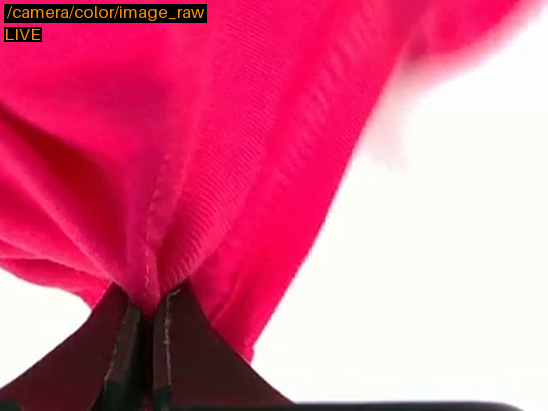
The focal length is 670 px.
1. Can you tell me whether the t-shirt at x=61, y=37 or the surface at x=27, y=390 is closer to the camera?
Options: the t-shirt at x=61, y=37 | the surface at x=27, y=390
the surface at x=27, y=390
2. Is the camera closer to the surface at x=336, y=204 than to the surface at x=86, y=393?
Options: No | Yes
No
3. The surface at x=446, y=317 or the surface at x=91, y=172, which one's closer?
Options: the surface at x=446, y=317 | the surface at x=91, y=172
the surface at x=91, y=172
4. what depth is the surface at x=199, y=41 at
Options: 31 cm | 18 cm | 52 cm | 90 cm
18 cm
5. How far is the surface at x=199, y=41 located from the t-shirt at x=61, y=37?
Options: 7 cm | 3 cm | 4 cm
4 cm
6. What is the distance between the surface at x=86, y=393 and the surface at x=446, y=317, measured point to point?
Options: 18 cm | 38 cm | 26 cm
18 cm
